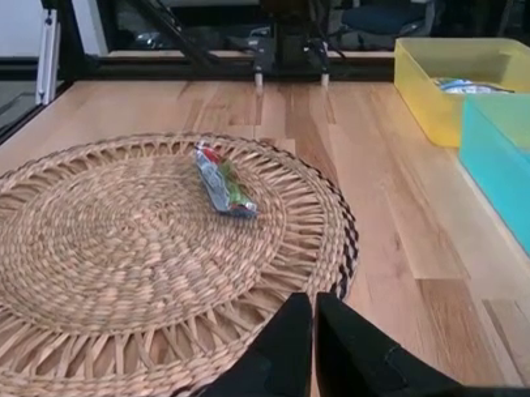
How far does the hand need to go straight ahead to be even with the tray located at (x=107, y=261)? 21.0cm or so.
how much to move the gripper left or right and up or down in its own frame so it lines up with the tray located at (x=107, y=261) Go 13.8cm left and 8.0cm down.
